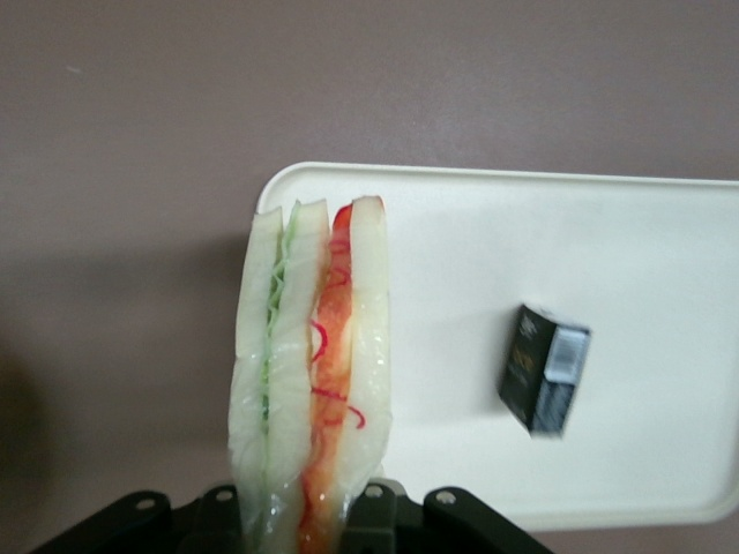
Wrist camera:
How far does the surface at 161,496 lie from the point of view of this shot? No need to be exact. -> 5 in
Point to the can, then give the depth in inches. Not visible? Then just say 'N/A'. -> N/A
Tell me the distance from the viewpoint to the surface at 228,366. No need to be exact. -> 12 in
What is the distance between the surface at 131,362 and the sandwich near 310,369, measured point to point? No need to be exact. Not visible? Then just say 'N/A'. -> 9 in
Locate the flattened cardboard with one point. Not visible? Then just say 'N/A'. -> N/A
